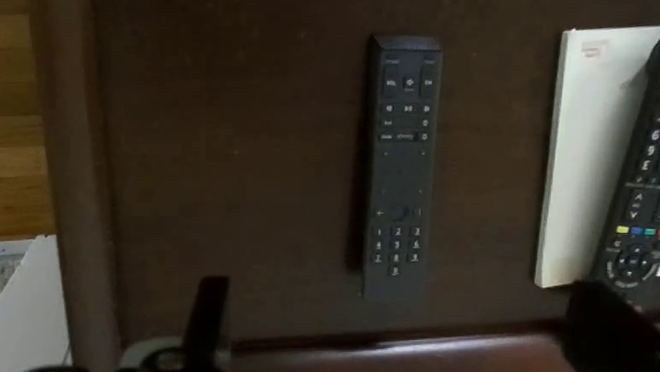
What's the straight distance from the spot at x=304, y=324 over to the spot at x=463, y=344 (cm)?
about 12.3 centimeters
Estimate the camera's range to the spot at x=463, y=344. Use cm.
about 47.9 centimeters
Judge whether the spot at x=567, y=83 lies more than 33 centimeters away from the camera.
yes
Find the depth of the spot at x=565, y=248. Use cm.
about 47.6 centimeters
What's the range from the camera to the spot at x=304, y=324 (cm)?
about 45.5 centimeters
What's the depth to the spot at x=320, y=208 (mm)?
about 432 millimeters
